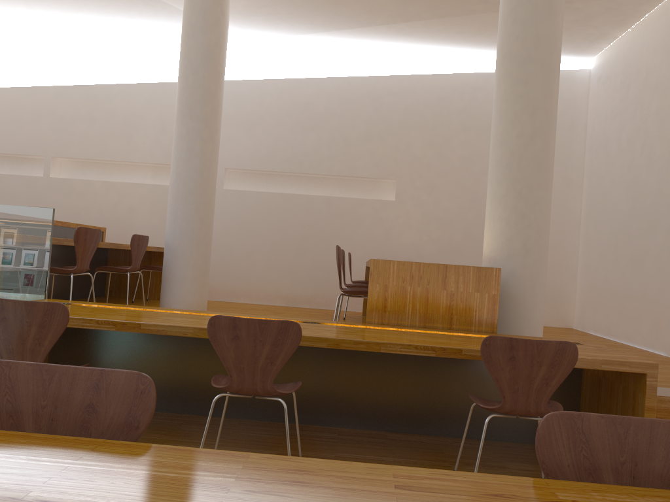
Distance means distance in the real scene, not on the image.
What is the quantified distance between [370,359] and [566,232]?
14.8 feet

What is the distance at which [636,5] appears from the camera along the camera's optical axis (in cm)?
543

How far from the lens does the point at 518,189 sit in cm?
380

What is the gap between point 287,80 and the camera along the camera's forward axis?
715cm

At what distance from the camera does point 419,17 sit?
6079mm

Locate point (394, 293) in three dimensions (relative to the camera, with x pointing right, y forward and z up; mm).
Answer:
(350, 3391, -250)

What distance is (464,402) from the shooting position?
130 inches

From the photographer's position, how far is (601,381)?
302 cm

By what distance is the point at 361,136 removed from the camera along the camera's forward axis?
7089 mm

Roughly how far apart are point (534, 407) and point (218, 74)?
4.21 metres

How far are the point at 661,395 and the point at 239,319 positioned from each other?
2484 millimetres

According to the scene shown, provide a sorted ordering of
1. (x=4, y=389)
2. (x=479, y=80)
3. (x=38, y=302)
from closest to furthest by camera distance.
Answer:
(x=4, y=389) → (x=38, y=302) → (x=479, y=80)

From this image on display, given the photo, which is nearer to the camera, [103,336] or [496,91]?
[103,336]

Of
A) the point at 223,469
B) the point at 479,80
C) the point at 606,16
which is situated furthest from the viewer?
the point at 479,80

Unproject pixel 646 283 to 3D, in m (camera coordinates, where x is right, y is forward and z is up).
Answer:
(2.82, 5.26, -0.29)

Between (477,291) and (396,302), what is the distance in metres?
0.47

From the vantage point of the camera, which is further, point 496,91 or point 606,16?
point 606,16

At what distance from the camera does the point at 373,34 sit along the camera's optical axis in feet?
21.8

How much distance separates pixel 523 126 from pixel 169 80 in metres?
5.04

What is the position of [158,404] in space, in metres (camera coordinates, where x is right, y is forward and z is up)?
(-1.03, 3.38, -0.90)

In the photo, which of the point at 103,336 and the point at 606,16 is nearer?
the point at 103,336

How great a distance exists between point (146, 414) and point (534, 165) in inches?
128

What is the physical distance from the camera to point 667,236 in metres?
4.94
